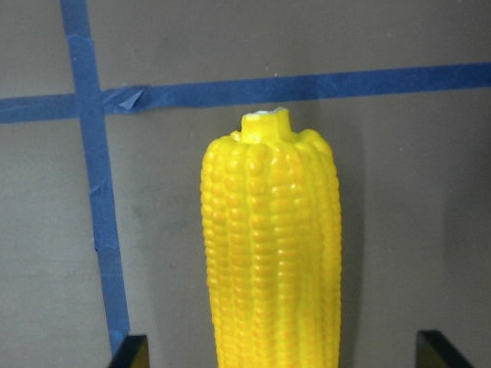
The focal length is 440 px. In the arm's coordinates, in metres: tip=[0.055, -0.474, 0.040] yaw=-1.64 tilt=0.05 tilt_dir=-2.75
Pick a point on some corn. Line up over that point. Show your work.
Corn: pixel (269, 179)
Where the gripper would land: (279, 343)
Error right in the image ~ -0.003 m
Error up in the image ~ 0.061 m
Image right, in the arm's axes = (cos(yaw), sin(yaw)) = (cos(-1.64), sin(-1.64)) = (-0.069, -0.998)
Image up, in the arm's axes = (-sin(yaw), cos(yaw)) = (0.998, -0.069)
Move = error right * image right + error up * image up = -0.003 * (-0.069, -0.998) + 0.061 * (0.998, -0.069) = (0.061, -0.001) m
Target = tip + move = (0.055, -0.474) + (0.061, -0.001) = (0.116, -0.475) m
Distance to move = sqrt(0.061**2 + (-0.001)**2) = 0.061 m
Lined up already (within 0.02 m)? 0.061 >= 0.02, so no
